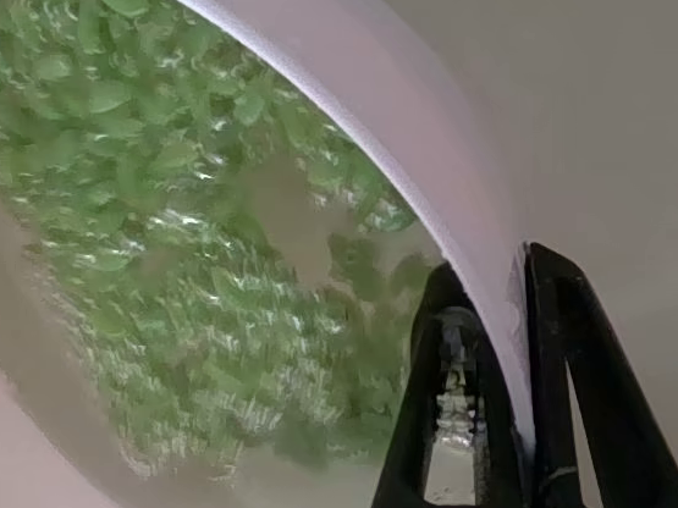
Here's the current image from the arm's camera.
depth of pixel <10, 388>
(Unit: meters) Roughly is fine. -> 0.20 m from the camera.
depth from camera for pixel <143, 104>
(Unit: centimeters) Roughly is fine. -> 16 cm from the camera.
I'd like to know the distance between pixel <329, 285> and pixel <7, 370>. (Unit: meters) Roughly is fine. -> It comes to 0.09 m.
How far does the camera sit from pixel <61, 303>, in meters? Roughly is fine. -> The camera is 0.19 m from pixel <61, 303>.
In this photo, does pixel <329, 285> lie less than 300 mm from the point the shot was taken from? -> Yes.
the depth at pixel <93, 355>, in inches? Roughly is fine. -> Maybe 8 in.
